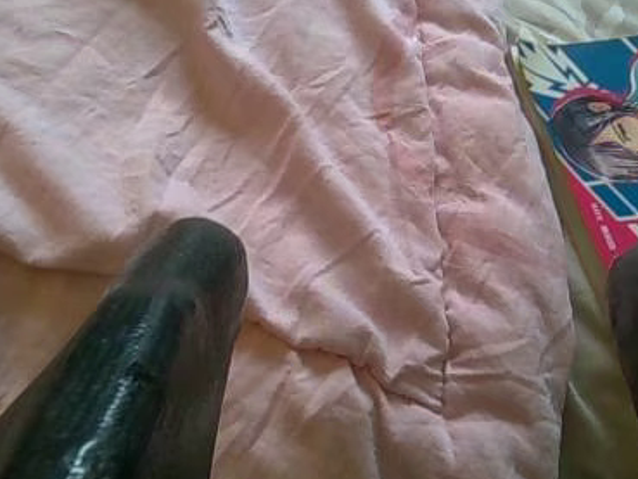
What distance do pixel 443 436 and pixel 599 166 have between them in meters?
0.131

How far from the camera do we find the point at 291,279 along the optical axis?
0.242 m

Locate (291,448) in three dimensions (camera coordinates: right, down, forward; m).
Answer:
(-0.008, 0.067, 0.225)

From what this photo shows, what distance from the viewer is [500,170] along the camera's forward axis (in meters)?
0.268

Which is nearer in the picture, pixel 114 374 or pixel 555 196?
pixel 114 374

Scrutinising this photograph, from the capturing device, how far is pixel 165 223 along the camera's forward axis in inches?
8.97

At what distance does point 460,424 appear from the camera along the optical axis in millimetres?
230

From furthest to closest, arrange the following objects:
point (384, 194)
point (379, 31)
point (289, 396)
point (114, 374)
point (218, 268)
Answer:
point (379, 31), point (384, 194), point (289, 396), point (218, 268), point (114, 374)

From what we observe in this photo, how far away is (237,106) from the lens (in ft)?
0.892

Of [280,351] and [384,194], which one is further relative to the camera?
[384,194]

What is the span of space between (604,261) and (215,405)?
210mm

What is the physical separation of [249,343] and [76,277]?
0.057 metres

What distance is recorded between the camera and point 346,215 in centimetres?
25.5

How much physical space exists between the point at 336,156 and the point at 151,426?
21.3 cm

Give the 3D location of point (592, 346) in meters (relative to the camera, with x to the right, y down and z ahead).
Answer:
(0.103, 0.041, 0.256)

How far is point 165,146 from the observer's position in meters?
0.255

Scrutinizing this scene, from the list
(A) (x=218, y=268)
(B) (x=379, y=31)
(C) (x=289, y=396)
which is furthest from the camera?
(B) (x=379, y=31)

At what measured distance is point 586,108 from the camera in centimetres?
29.5

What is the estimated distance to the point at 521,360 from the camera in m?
0.235

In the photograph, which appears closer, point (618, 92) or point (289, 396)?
point (289, 396)

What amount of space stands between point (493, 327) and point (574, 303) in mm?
41

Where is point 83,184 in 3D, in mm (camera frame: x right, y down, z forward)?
(-74, -18, 229)

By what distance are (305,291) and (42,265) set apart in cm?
8.2
